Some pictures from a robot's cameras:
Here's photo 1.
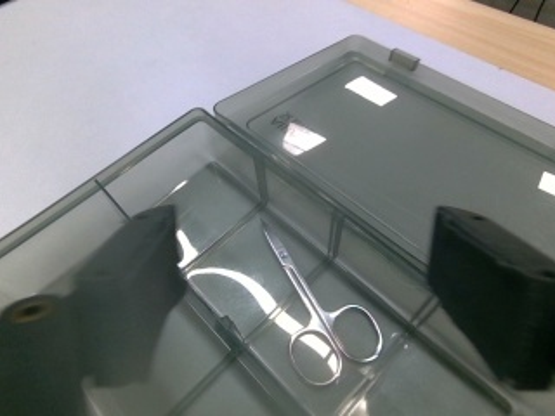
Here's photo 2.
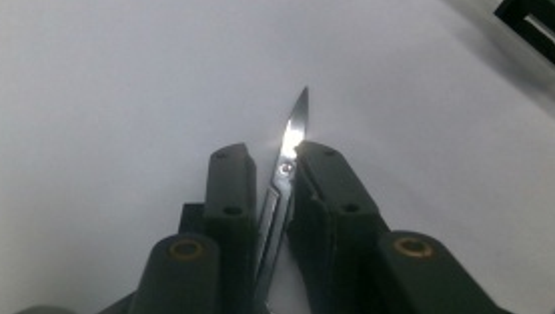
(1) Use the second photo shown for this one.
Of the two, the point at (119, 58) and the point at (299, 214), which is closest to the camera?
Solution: the point at (299, 214)
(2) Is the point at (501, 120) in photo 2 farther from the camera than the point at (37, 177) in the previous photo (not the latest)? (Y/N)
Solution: N
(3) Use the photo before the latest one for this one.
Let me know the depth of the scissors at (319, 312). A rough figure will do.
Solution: 17 cm
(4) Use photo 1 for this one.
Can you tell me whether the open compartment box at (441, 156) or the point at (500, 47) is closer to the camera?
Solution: the open compartment box at (441, 156)
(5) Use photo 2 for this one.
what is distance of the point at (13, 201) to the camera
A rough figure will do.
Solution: 12 cm
